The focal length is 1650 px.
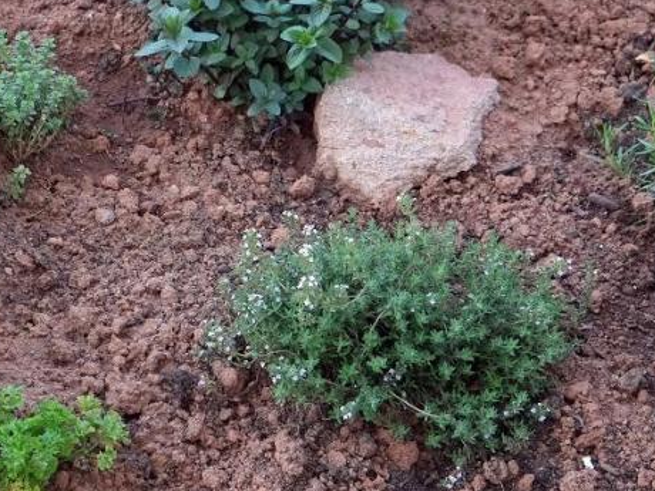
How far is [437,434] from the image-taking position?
3701 mm

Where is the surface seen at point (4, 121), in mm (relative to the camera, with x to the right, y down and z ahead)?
(-826, -318, 4177)

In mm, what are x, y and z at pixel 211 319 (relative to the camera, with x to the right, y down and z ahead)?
(-276, 176, 3938)

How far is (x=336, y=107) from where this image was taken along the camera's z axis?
4.44 meters

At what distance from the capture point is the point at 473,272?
3841 millimetres

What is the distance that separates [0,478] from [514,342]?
3.80 feet

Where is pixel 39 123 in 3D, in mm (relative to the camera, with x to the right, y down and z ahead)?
(-753, -320, 4270)

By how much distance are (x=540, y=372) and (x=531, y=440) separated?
15 centimetres

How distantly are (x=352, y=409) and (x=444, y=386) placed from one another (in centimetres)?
23

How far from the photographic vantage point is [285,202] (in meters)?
4.33

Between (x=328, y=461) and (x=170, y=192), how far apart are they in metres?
0.97

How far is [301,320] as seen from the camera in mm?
3662

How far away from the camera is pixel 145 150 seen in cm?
444

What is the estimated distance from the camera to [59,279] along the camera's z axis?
4034 mm

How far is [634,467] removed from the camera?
3770 mm

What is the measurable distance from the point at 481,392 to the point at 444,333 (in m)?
0.18

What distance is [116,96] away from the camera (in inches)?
182

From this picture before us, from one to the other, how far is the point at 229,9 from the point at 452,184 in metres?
0.74
